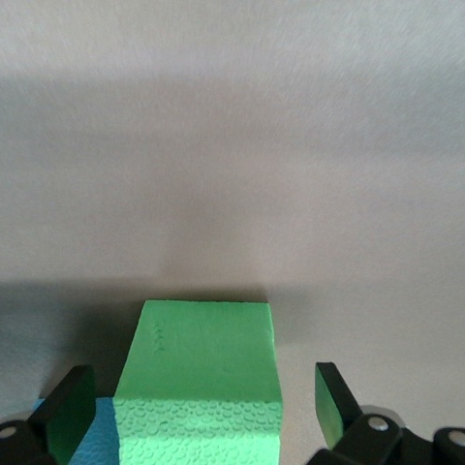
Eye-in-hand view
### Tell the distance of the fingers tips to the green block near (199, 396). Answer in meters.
0.041

